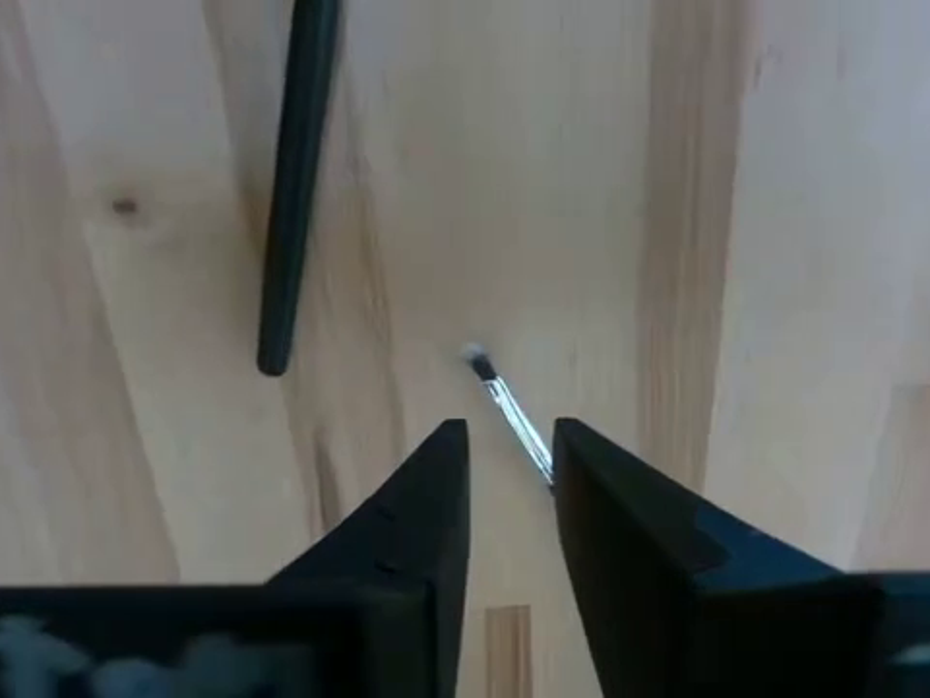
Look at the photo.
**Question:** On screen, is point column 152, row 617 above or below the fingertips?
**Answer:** below

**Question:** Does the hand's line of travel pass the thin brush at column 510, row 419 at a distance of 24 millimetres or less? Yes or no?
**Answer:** yes

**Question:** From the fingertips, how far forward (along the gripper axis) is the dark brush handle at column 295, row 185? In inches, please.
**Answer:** 1.0 inches

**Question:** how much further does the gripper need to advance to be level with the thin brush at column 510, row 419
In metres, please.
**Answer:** 0.032 metres

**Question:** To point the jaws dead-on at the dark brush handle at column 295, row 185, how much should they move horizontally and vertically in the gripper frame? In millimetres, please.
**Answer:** left: 42 millimetres, up: 42 millimetres

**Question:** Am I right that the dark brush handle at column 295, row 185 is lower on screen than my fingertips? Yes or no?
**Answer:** no

